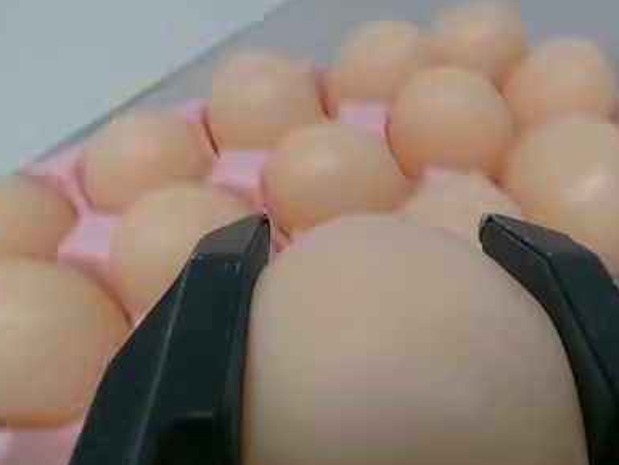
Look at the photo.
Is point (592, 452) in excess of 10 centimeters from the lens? no
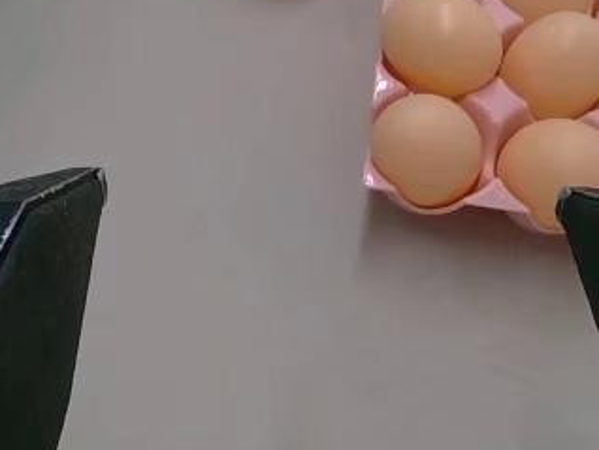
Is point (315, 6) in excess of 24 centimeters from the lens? yes
